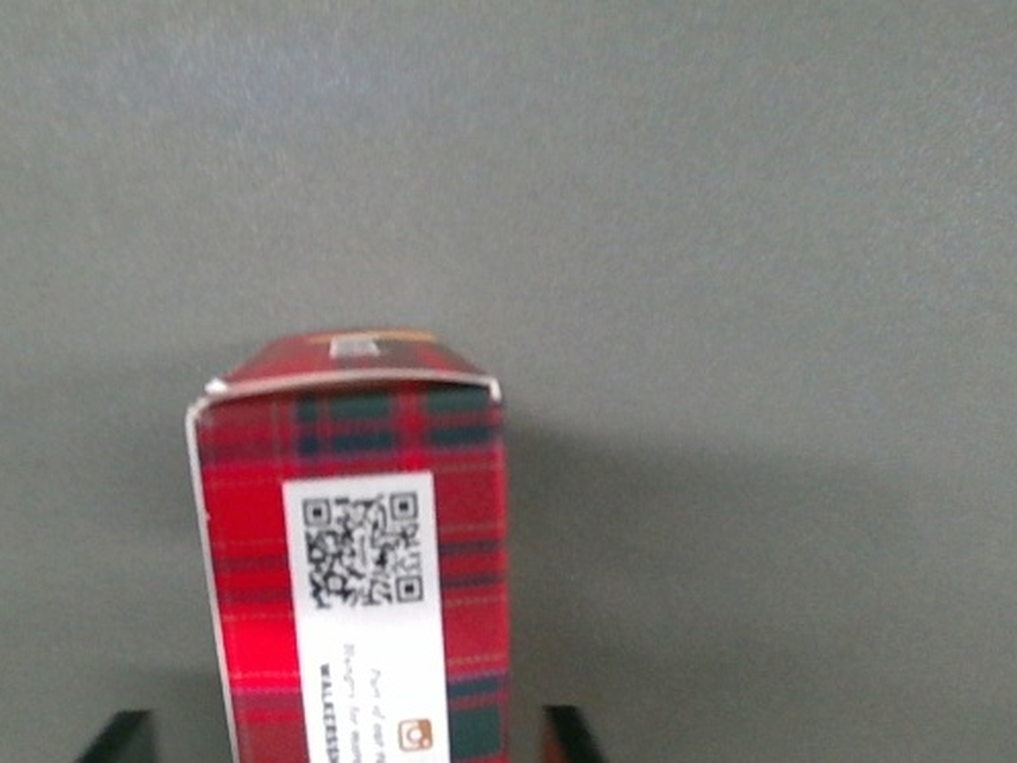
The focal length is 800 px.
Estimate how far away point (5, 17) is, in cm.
17.5
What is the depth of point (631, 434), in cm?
20.2
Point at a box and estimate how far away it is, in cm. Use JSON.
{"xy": [346, 453], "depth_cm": 11.0}
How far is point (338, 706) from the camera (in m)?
0.119
